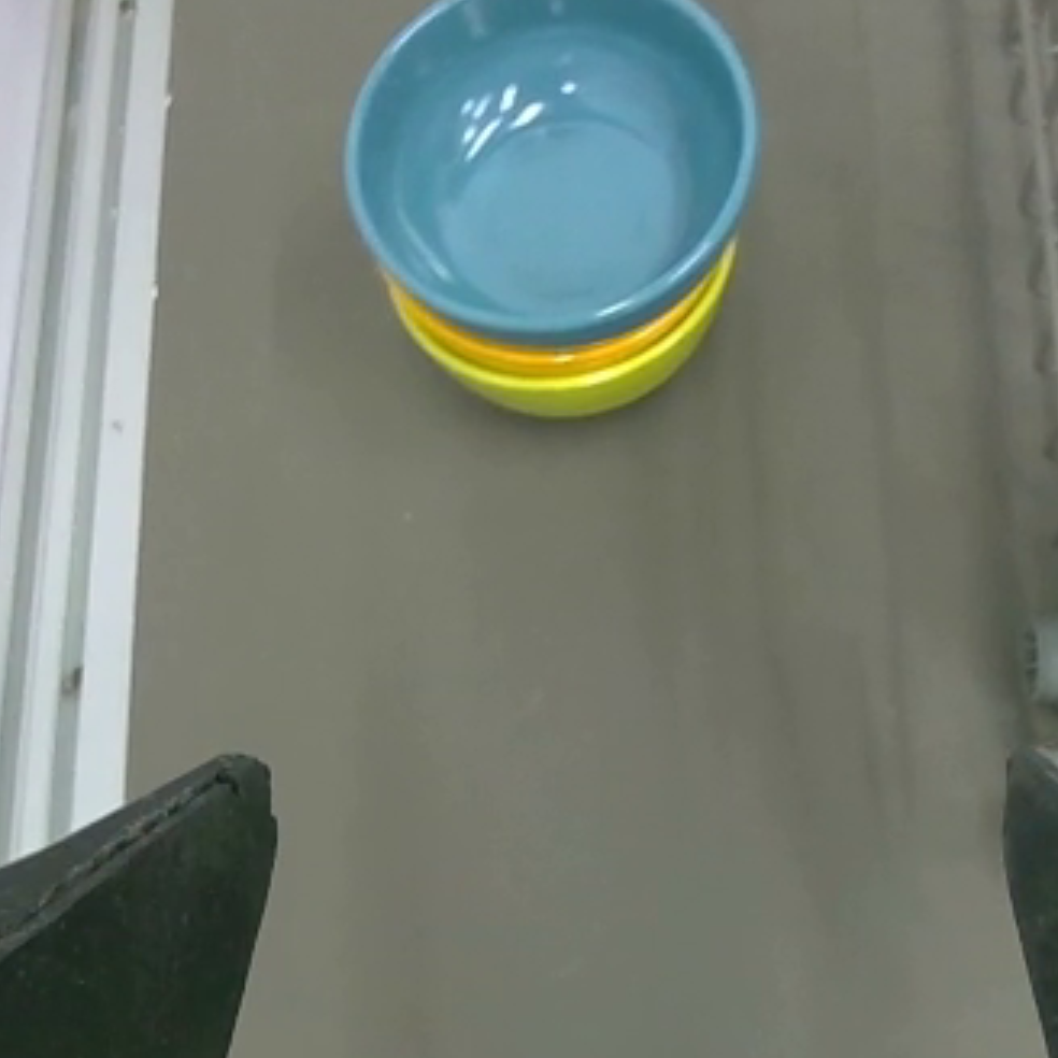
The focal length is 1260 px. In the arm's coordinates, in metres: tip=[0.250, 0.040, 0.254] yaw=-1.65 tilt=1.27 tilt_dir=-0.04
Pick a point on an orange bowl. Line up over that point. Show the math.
Orange bowl: at (495, 356)
Going straight down, the gripper lands at: (731, 1001)
Gap right in the image ≈ -0.059 m
Gap up in the image ≈ 0.169 m
Image right, in the arm's axes = (cos(yaw), sin(yaw)) = (cos(-1.65), sin(-1.65)) = (-0.079, -0.997)
Image up, in the arm's axes = (-sin(yaw), cos(yaw)) = (0.997, -0.079)
Move = gap right · image right + gap up · image up = -0.059 · (-0.079, -0.997) + 0.169 · (0.997, -0.079) = (0.173, 0.045) m
New position = tip + move = (0.250, 0.040) + (0.173, 0.045) = (0.423, 0.085) m
Length of the move = √(0.173² + 0.045²) = 0.179 m
Lined up before the move (within 0.02 m)? 0.179 ≥ 0.02, so no
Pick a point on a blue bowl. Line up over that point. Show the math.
Blue bowl: at (553, 133)
Going straight down, the gripper lands at: (731, 1001)
Gap right in the image ≈ -0.044 m
Gap up in the image ≈ 0.249 m
Image right, in the arm's axes = (cos(yaw), sin(yaw)) = (cos(-1.65), sin(-1.65)) = (-0.079, -0.997)
Image up, in the arm's axes = (-sin(yaw), cos(yaw)) = (0.997, -0.079)
Move = gap right · image right + gap up · image up = -0.044 · (-0.079, -0.997) + 0.249 · (0.997, -0.079) = (0.252, 0.024) m
New position = tip + move = (0.250, 0.040) + (0.252, 0.024) = (0.502, 0.064) m
Length of the move = √(0.252² + 0.024²) = 0.253 m
Lined up before the move (within 0.02 m)? 0.253 ≥ 0.02, so no
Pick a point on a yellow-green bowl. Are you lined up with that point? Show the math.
Yellow-green bowl: at (595, 391)
Going straight down, the gripper lands at: (731, 1001)
Gap right in the image ≈ -0.034 m
Gap up in the image ≈ 0.173 m
Image right, in the arm's axes = (cos(yaw), sin(yaw)) = (cos(-1.65), sin(-1.65)) = (-0.079, -0.997)
Image up, in the arm's axes = (-sin(yaw), cos(yaw)) = (0.997, -0.079)
Move = gap right · image right + gap up · image up = -0.034 · (-0.079, -0.997) + 0.173 · (0.997, -0.079) = (0.175, 0.020) m
New position = tip + move = (0.250, 0.040) + (0.175, 0.020) = (0.425, 0.060) m
Length of the move = √(0.175² + 0.020²) = 0.176 m
Lined up (within 0.02 m)? 0.176 ≥ 0.02, so no
